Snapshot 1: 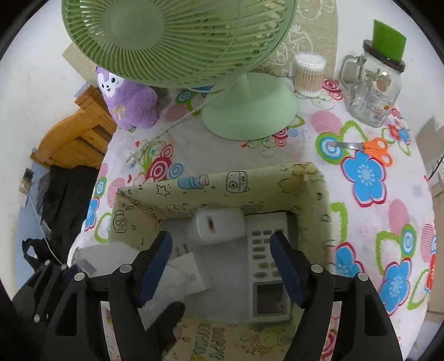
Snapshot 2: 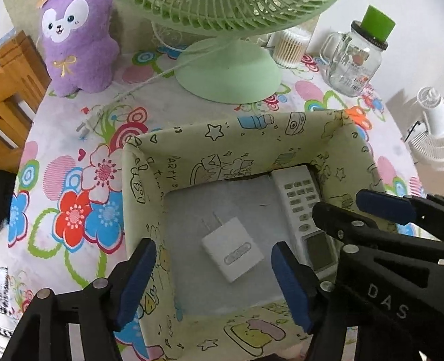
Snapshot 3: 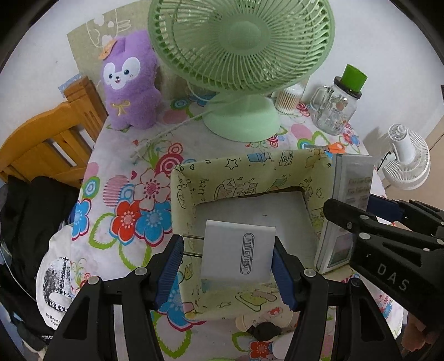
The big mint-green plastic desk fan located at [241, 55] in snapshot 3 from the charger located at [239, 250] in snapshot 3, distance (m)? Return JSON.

{"answer_m": 0.184}

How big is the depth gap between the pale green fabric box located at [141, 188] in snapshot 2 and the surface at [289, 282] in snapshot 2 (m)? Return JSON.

{"answer_m": 0.049}

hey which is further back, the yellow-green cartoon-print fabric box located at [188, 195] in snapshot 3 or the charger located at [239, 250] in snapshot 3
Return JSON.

{"answer": "yellow-green cartoon-print fabric box"}

